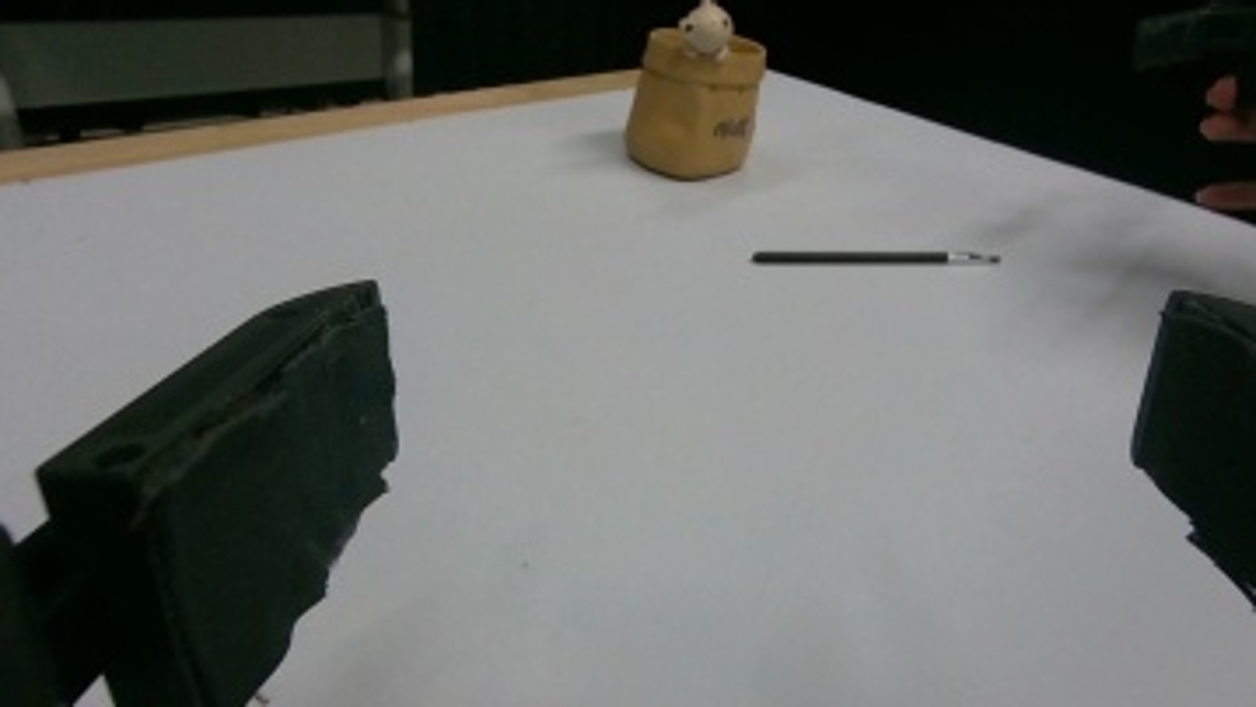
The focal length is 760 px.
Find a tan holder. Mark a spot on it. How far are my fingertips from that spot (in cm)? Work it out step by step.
Where the fingertips would meet: pixel (757, 338), depth ~ 11.4 cm
Tan holder: pixel (690, 127), depth ~ 45.6 cm
Ahead = object depth - fingertip depth = 45.6 - 11.4 = 34.2 cm
Right of the fingertips ~ -1.1 cm
Down from the fingertips ~ -10.4 cm
Total distance = sqrt(ahead**2 + right**2 + down**2) = sqrt(34.2**2 + (-1.1)**2 + (-10.4)**2) = 35.8 cm
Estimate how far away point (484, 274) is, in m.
0.335
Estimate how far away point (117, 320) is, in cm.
26.9
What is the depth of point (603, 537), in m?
0.216
